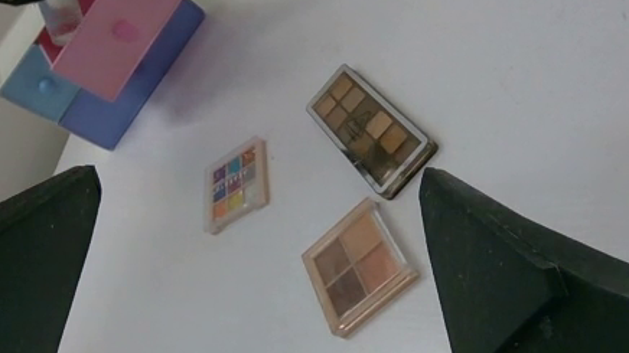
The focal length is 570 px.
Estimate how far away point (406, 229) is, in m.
0.367
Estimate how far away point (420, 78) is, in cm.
42.3
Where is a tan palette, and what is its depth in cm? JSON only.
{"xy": [357, 265], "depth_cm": 37.3}
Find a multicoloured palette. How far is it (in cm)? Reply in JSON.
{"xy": [238, 177], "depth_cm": 51.6}
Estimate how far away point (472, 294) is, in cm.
10.8
